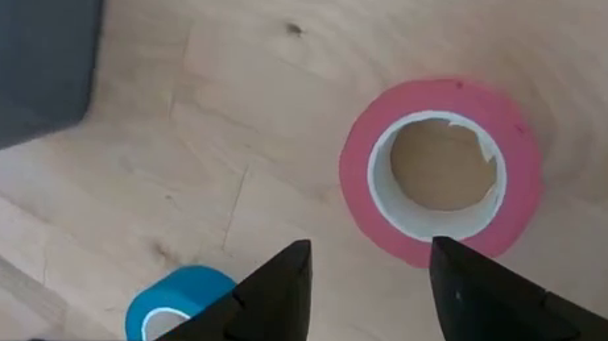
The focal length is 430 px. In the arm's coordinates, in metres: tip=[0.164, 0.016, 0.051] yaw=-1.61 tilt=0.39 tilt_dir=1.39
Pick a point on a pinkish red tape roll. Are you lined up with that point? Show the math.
Pinkish red tape roll: at (441, 169)
Going straight down, the gripper lands at: (408, 197)
Gap right in the picture ≈ 0.009 m
Gap up in the picture ≈ 0.008 m
Picture right, in the arm's axes = (cos(yaw), sin(yaw)) = (cos(-1.61), sin(-1.61)) = (-0.039, -0.999)
Picture up, in the arm's axes = (-sin(yaw), cos(yaw)) = (0.999, -0.039)
Move = gap right * picture right + gap up * picture up = 0.009 * (-0.039, -0.999) + 0.008 * (0.999, -0.039) = (0.008, -0.009) m
Target = tip + move = (0.164, 0.016) + (0.008, -0.009) = (0.172, 0.007) m
Length of the move = sqrt(0.008^2 + (-0.009)^2) = 0.012 m
Lined up (within 0.02 m)? 0.012 < 0.02, so yes
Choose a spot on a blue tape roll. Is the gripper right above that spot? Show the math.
Blue tape roll: at (174, 303)
Going straight down, the gripper lands at: (408, 197)
Gap right in the picture ≈ -0.099 m
Gap up in the picture ≈ -0.060 m
Picture right, in the arm's axes = (cos(yaw), sin(yaw)) = (cos(-1.61), sin(-1.61)) = (-0.039, -0.999)
Picture up, in the arm's axes = (-sin(yaw), cos(yaw)) = (0.999, -0.039)
Move = gap right * picture right + gap up * picture up = -0.099 * (-0.039, -0.999) + (-0.060) * (0.999, -0.039) = (-0.056, 0.101) m
Target = tip + move = (0.164, 0.016) + (-0.056, 0.101) = (0.108, 0.117) m
Length of the move = sqrt((-0.056)^2 + 0.101^2) = 0.115 m
Lined up (within 0.02 m)? 0.115 >= 0.02, so no
